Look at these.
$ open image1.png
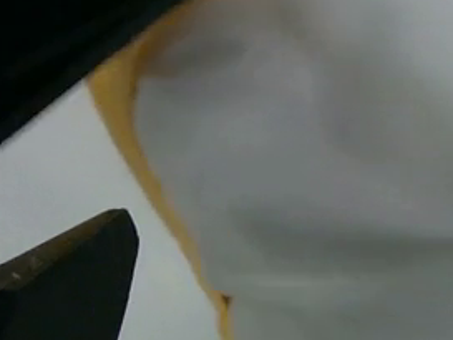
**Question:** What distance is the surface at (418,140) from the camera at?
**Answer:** 153mm

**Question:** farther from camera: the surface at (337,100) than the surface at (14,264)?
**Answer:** yes

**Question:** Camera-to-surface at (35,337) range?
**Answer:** 106mm

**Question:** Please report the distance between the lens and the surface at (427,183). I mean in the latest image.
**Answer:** 154mm

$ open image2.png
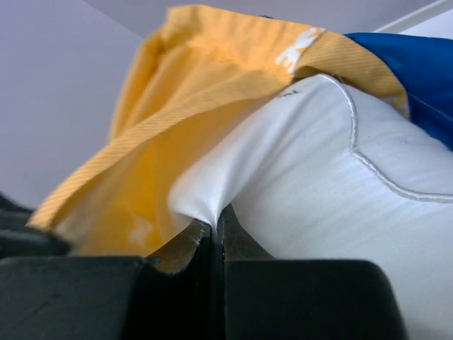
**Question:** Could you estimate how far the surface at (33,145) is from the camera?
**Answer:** 659mm

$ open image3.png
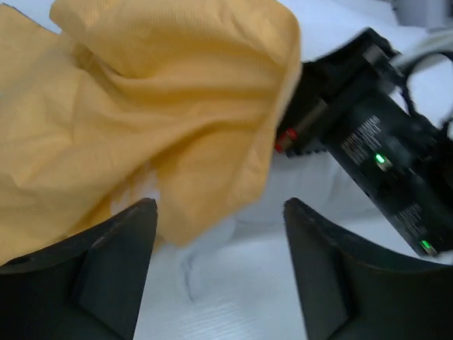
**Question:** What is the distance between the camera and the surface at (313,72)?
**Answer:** 221mm

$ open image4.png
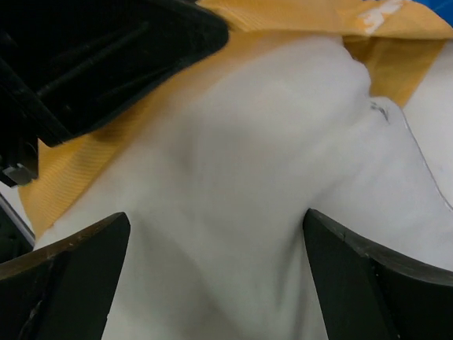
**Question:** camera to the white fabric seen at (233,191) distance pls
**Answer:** 148mm

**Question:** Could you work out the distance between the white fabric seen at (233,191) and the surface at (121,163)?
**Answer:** 65mm

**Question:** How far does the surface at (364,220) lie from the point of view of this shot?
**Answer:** 148mm

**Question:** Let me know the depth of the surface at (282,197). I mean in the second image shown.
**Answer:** 167mm

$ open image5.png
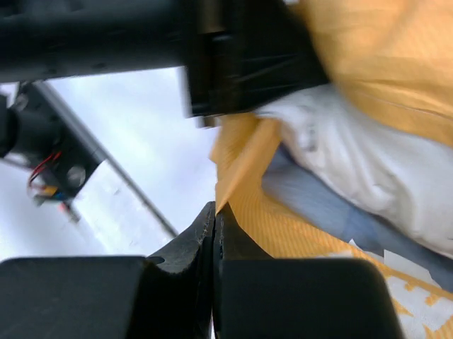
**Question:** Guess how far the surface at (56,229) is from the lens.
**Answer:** 395mm

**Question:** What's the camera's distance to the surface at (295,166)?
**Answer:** 267mm

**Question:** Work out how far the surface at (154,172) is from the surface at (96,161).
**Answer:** 93mm

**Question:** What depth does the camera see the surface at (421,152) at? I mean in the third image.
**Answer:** 188mm

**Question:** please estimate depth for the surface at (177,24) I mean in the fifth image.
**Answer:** 113mm

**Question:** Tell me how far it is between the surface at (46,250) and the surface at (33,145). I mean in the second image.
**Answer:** 673mm

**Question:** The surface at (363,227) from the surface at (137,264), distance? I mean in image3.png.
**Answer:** 458mm

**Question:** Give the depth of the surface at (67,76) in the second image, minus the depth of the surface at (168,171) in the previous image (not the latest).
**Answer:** 552mm

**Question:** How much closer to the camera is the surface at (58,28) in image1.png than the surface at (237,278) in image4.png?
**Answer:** 32mm

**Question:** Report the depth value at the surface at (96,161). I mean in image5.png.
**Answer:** 367mm

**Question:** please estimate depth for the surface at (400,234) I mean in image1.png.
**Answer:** 162mm

